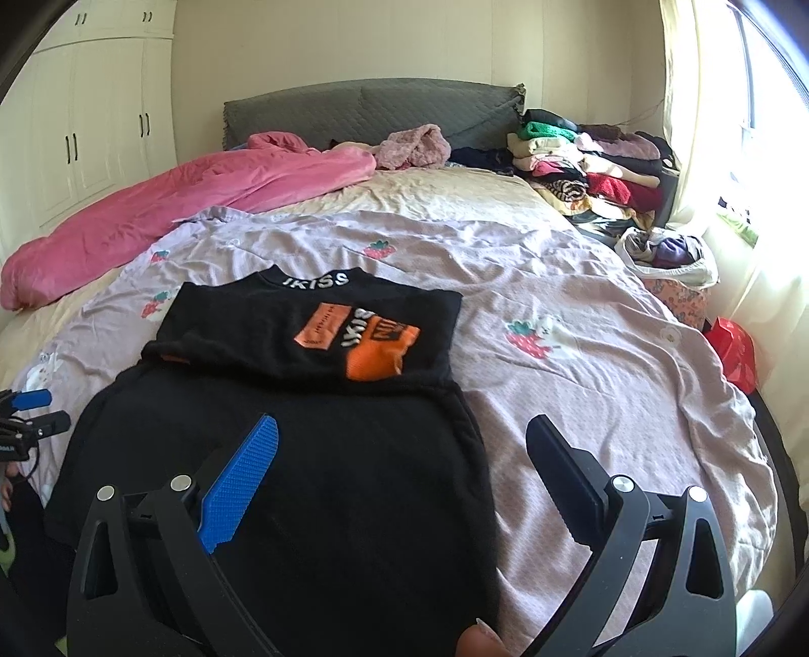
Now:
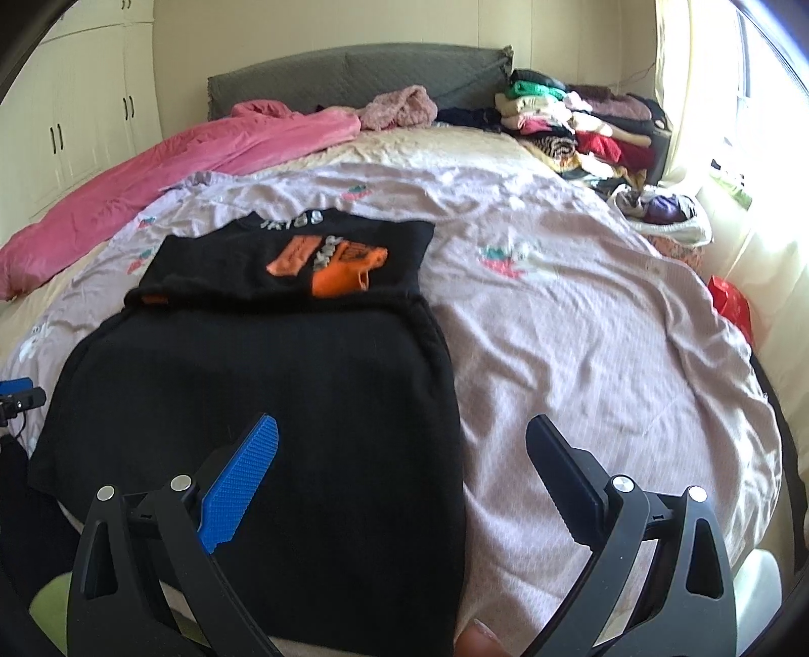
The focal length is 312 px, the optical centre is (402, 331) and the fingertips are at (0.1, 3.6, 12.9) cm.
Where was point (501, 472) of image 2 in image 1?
[529, 556]
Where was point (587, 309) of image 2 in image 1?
[607, 388]
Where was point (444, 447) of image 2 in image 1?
[481, 541]
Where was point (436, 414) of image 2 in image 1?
[475, 510]
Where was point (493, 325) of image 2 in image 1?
[524, 415]
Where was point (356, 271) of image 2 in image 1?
[390, 355]
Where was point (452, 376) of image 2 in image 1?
[488, 469]
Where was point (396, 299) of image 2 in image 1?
[431, 387]
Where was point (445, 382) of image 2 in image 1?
[483, 478]
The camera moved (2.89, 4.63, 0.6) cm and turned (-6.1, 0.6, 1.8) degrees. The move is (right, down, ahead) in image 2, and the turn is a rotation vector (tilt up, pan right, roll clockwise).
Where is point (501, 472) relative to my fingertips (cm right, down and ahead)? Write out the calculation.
Same point in image 1: (529, 556)
Lens distortion: too large to triangulate
Estimated depth ≈ 16.2 cm
Right of the camera ≈ 5.8 cm
Down from the camera ≈ 8.2 cm
Offset = (right, down, depth) - fingertips = (5.8, 8.2, 16.2) - (0.1, 3.6, 12.9) = (5.7, 4.6, 3.3) cm
Would the fingertips close on that exact spot? no
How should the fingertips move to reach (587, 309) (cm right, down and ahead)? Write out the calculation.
Same point in image 1: (607, 388)
Lens distortion: too large to triangulate
Estimated depth ≈ 27.0 cm
Right of the camera ≈ 18.5 cm
Down from the camera ≈ -2.3 cm
Offset = (right, down, depth) - fingertips = (18.5, -2.3, 27.0) - (0.1, 3.6, 12.9) = (18.4, -5.9, 14.1) cm
Would the fingertips close on that exact spot? no
